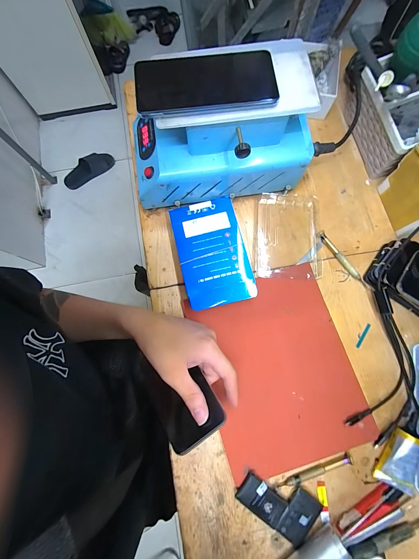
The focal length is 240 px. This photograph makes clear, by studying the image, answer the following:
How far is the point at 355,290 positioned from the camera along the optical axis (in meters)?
0.366

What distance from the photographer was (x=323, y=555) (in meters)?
0.280

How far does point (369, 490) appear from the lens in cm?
31.1

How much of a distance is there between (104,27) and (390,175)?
190.7 cm

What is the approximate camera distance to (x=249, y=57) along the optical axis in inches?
11.17

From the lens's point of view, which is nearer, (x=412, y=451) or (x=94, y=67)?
(x=412, y=451)

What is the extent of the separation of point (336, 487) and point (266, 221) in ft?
1.236

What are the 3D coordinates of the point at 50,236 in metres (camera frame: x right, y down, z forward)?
(-0.810, -0.221, 1.238)

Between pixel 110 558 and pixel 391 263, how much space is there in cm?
44.3

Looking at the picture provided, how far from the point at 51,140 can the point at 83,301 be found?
1486 mm

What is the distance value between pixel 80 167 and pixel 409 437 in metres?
1.560

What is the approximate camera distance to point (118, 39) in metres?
1.494

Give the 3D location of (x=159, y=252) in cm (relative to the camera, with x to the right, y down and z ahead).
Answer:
(-7.9, -4.3, 38.2)

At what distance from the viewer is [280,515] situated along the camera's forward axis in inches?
11.85

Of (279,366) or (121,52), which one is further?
(121,52)

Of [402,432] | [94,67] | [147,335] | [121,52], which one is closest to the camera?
[147,335]

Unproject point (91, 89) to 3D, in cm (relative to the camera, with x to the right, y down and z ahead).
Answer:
(-69.3, -111.9, 143.6)

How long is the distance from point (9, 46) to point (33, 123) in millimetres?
328

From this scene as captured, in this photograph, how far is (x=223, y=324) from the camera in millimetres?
351

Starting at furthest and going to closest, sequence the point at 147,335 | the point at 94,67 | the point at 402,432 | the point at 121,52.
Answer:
1. the point at 121,52
2. the point at 94,67
3. the point at 402,432
4. the point at 147,335

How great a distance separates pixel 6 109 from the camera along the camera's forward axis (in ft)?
4.079

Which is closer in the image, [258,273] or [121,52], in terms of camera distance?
[258,273]

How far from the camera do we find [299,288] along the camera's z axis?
1.159 ft
